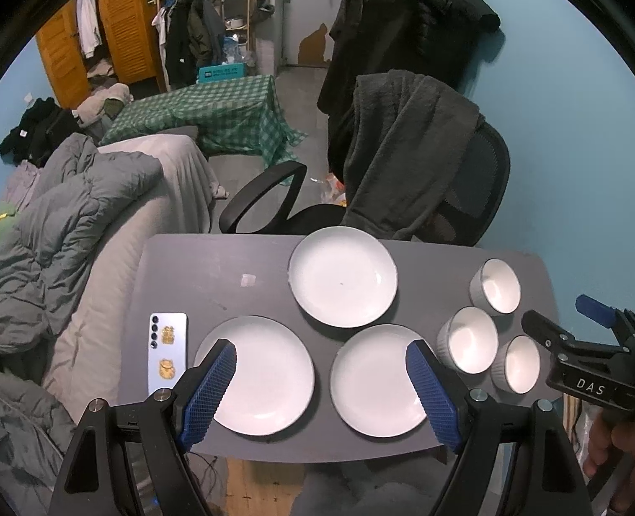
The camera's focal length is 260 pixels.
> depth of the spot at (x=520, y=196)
About 53.1 cm.
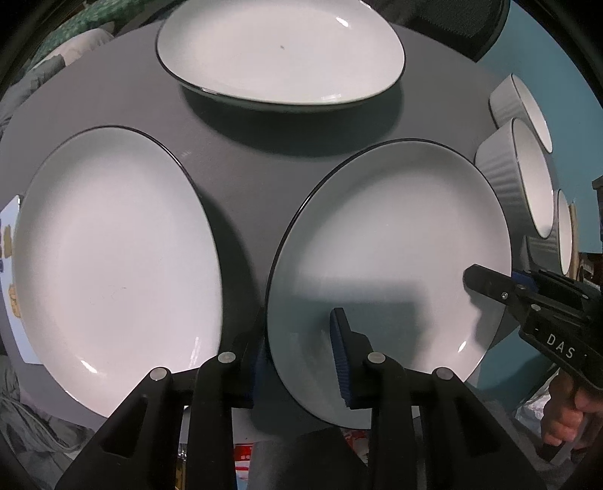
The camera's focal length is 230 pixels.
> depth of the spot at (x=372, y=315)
About 13.1 cm.
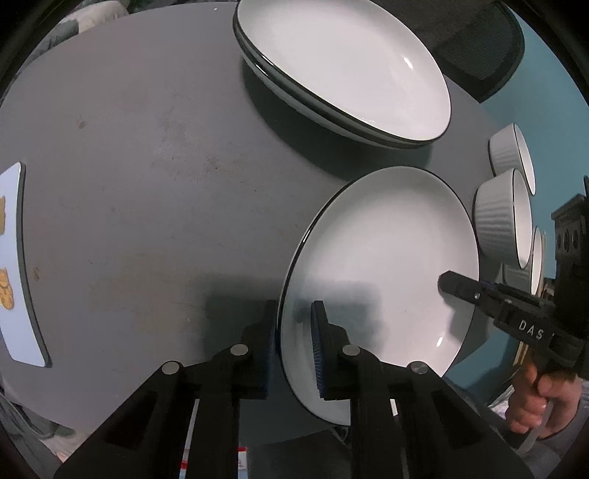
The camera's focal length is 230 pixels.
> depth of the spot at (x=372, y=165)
About 14.9 cm.
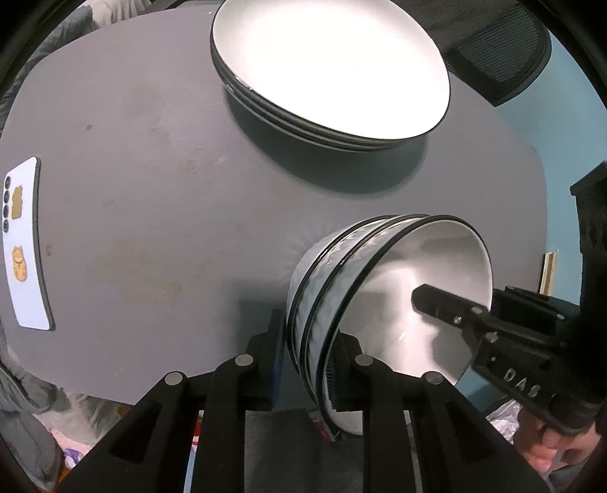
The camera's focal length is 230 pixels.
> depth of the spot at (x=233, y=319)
About 14.9 cm.
